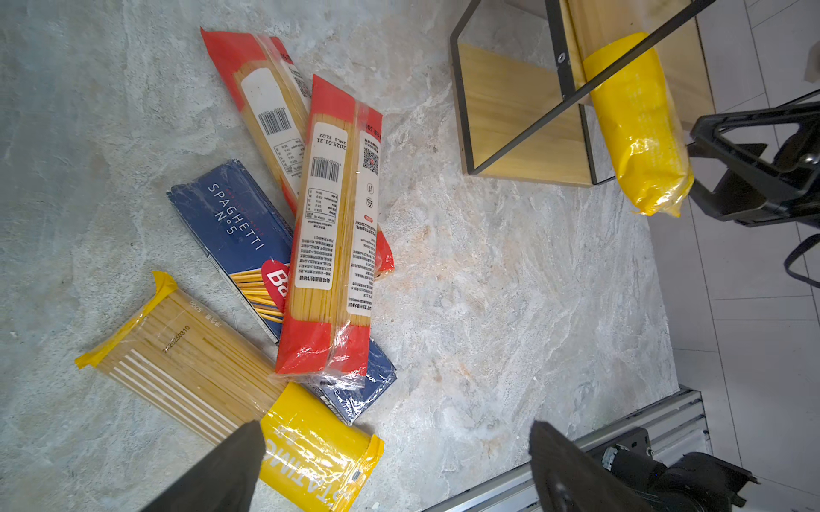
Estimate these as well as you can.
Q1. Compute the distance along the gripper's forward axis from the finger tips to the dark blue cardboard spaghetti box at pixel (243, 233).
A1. 193 mm

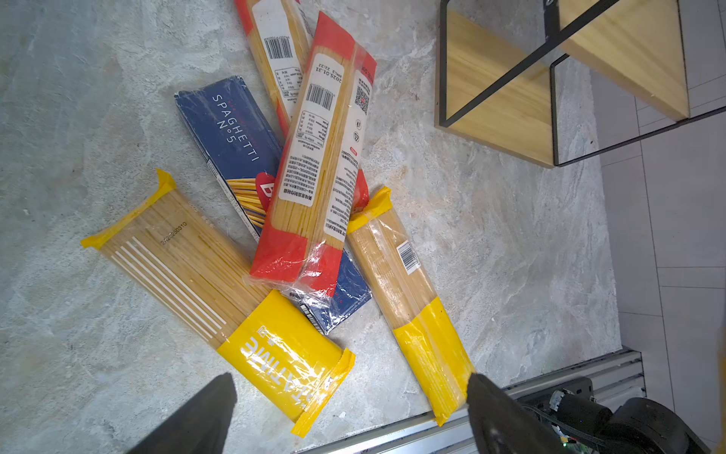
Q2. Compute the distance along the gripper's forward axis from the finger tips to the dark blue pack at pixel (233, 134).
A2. 208 mm

